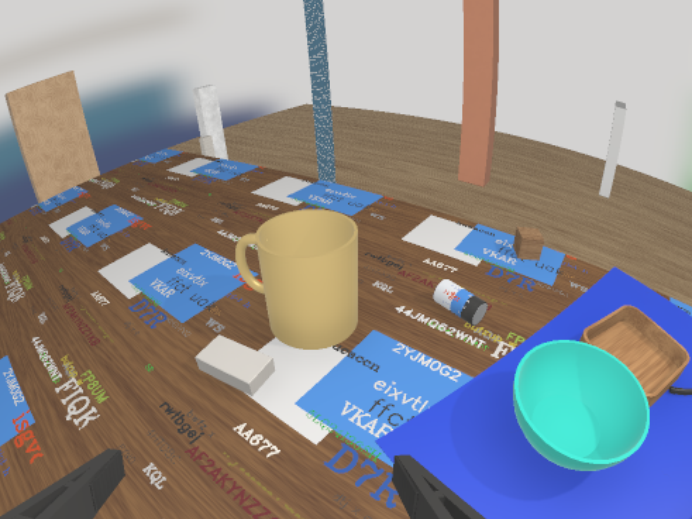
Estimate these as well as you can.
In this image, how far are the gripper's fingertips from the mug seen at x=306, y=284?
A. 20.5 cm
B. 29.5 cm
A
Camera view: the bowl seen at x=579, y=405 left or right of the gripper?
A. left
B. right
B
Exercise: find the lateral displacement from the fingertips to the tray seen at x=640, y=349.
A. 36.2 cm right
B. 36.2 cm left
A
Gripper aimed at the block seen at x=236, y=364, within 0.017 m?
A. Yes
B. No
B
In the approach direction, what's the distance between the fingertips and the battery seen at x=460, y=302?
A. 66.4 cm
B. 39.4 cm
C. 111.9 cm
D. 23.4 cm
D
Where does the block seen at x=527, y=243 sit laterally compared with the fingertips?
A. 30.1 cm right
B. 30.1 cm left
A
